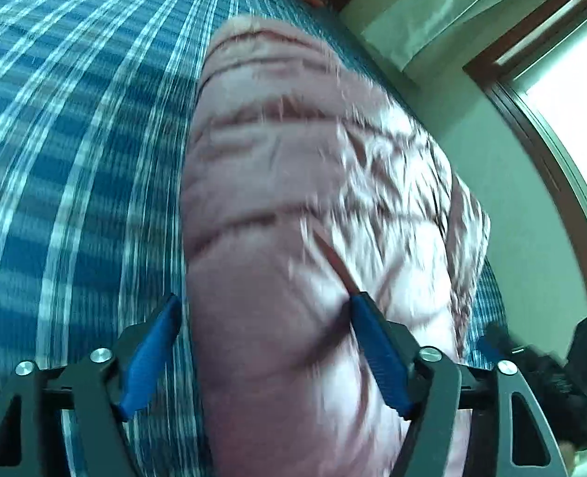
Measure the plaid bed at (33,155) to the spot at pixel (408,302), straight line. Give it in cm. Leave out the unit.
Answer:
22.0
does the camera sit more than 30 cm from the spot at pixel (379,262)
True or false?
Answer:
False
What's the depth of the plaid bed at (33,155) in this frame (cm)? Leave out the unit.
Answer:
11.2
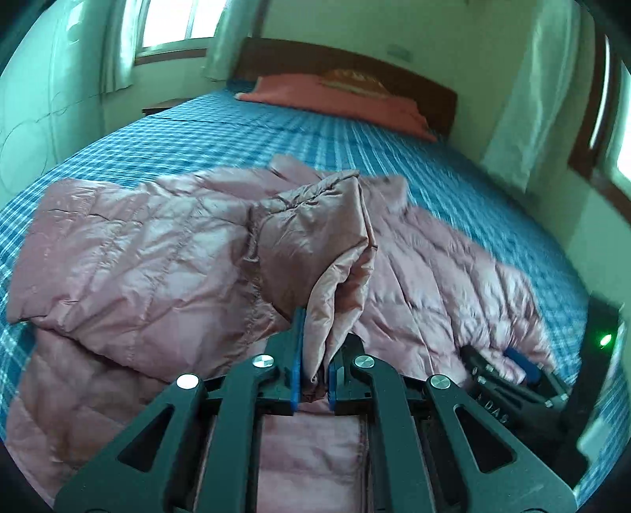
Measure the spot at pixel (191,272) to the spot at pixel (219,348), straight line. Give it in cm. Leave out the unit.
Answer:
5.6
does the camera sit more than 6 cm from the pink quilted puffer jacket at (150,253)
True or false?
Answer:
True
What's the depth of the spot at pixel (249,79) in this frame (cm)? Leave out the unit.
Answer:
119.4
